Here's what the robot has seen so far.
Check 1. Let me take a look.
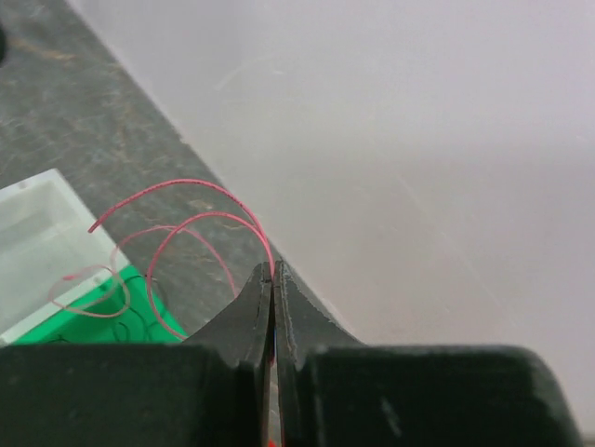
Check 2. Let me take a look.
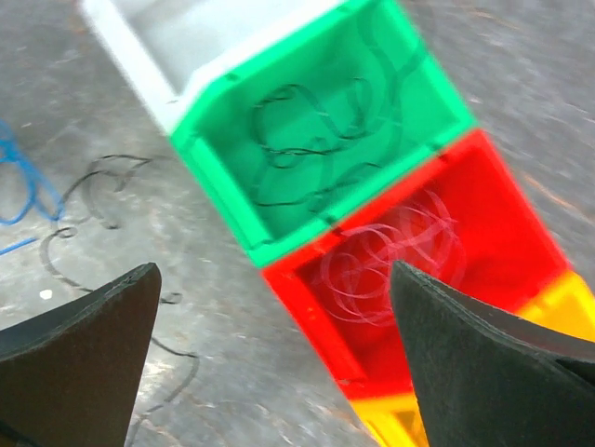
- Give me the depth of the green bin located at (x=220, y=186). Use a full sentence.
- The green bin located at (x=220, y=186) has a depth from the camera of 289 millimetres.
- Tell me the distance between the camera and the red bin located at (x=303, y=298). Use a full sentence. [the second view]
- The red bin located at (x=303, y=298) appears at a camera distance of 291 millimetres.
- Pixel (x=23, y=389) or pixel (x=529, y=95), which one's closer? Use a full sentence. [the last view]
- Comparing pixel (x=529, y=95) with pixel (x=23, y=389), the nearer to the camera is pixel (x=23, y=389).
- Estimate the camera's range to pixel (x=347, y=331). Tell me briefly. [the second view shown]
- The scene depth at pixel (x=347, y=331) is 336 millimetres.
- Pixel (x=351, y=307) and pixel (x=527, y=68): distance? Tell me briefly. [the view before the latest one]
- Pixel (x=351, y=307) and pixel (x=527, y=68) sit about 384 millimetres from each other.
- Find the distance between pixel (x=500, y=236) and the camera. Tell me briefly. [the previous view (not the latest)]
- The camera sees pixel (x=500, y=236) at a depth of 436 millimetres.
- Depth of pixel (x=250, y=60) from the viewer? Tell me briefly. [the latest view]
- The photo places pixel (x=250, y=60) at a depth of 259 millimetres.
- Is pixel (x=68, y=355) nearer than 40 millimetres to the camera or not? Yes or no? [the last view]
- No
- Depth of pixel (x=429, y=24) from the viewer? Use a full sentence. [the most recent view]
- From the look of it, pixel (x=429, y=24) is 367 millimetres from the camera.
